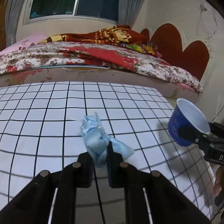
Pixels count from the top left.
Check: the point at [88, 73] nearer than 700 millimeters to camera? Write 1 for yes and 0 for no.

1

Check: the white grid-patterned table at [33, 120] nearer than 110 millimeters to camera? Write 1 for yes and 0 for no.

0

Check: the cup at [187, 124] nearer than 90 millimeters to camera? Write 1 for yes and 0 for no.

0

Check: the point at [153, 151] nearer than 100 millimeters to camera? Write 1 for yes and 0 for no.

0

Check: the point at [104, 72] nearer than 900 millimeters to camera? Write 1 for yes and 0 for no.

1

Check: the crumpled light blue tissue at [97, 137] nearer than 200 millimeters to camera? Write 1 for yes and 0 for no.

1

